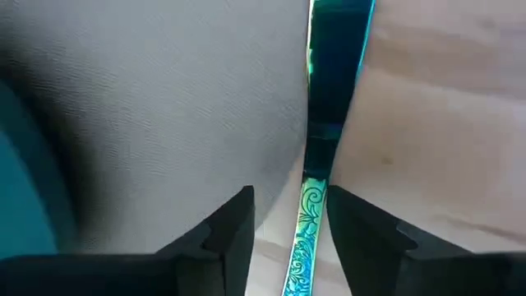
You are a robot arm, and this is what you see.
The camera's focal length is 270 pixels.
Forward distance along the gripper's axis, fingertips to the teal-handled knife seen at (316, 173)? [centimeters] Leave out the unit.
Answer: 0.8
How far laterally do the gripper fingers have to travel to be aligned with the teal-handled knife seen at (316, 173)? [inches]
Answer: right by 0.5
